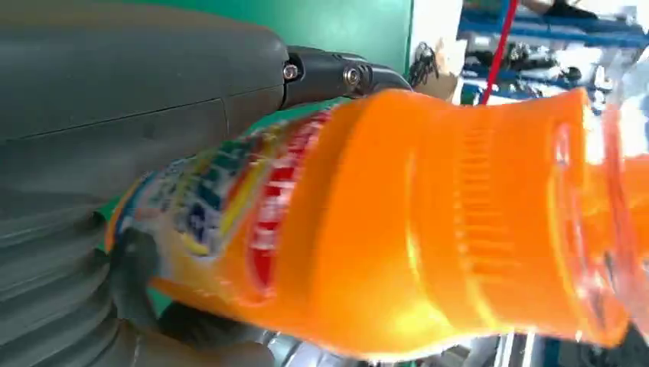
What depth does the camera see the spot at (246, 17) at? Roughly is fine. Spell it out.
Thirty-five centimetres.
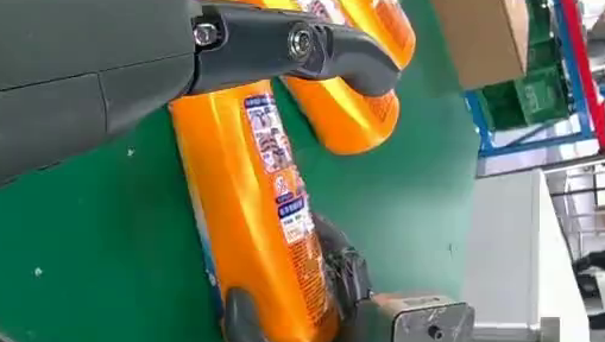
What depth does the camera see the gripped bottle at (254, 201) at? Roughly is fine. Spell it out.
Thirty-one centimetres.
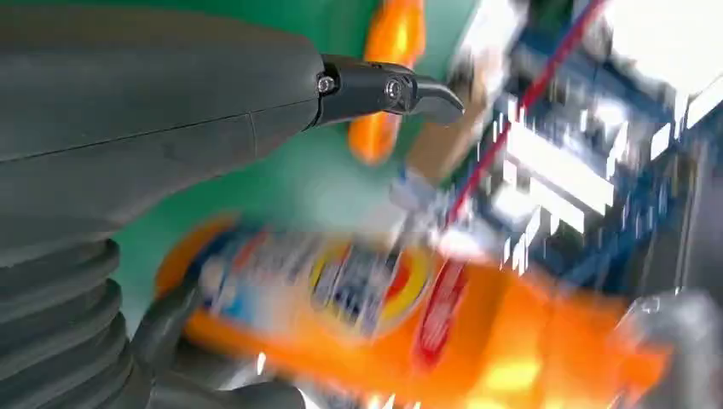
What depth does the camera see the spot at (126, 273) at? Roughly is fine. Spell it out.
Forty-one centimetres.
